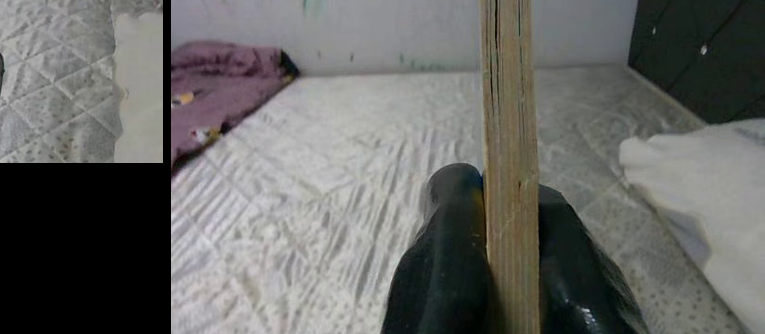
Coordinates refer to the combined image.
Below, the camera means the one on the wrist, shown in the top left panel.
1. Figure out whether the spot at pixel (98, 75) or the spot at pixel (47, 122) is nearer the camera.
Options: the spot at pixel (98, 75) | the spot at pixel (47, 122)
the spot at pixel (47, 122)
2. Is the distance from the camera to the spot at pixel (72, 129) greater than the distance to the spot at pixel (23, 11)?
Options: Yes | No
No
3. Can you estimate how far the spot at pixel (98, 75) is from the spot at pixel (47, 122)?
Options: 51 millimetres | 272 millimetres | 156 millimetres | 89 millimetres
156 millimetres
4. Determine whether the spot at pixel (140, 122) is positioned at a distance of less than 200 millimetres from the camera.
Options: Yes | No
No
5. The spot at pixel (23, 11) from the spot at pixel (140, 122), distance?
Options: 555 millimetres | 246 millimetres | 369 millimetres
555 millimetres
6. If you stretched a string from the spot at pixel (82, 141) straight to the spot at pixel (72, 129), how long would it be?
Options: 14 millimetres | 29 millimetres | 124 millimetres | 60 millimetres
29 millimetres
